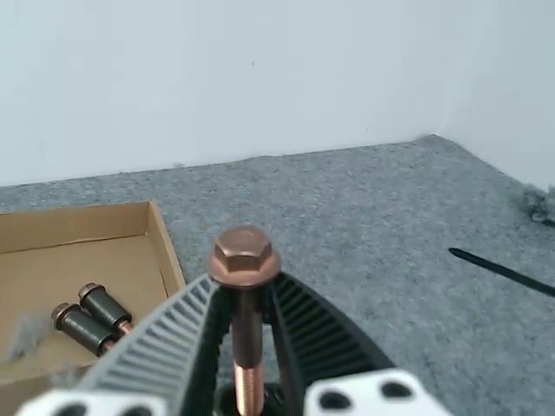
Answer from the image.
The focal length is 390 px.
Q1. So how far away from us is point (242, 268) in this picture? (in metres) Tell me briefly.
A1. Measured from the camera, point (242, 268) is 0.114 metres away.

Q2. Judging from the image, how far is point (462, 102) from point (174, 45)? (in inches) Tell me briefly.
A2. A string stretched from point (462, 102) to point (174, 45) would measure 22.2 inches.

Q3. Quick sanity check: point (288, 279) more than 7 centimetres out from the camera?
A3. Yes

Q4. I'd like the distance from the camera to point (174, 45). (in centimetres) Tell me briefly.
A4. Point (174, 45) has a depth from the camera of 47.4 centimetres.

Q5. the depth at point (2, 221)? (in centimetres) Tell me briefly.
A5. From the viewpoint of this photo, point (2, 221) is 36.2 centimetres away.

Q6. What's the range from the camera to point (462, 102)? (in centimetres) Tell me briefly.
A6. Measured from the camera, point (462, 102) is 76.3 centimetres away.

